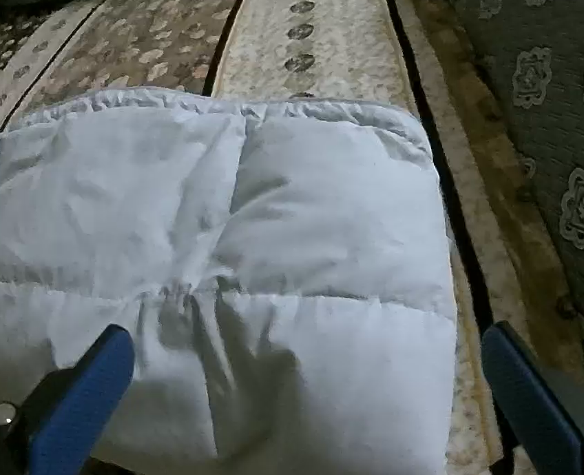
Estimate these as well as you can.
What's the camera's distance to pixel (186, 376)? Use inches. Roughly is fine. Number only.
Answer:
8
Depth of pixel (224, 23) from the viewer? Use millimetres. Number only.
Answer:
696
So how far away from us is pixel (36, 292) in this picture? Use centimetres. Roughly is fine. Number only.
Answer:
23
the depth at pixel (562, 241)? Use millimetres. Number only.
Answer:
320
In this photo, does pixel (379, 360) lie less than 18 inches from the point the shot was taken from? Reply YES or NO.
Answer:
YES.
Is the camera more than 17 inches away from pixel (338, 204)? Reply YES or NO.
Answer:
NO.
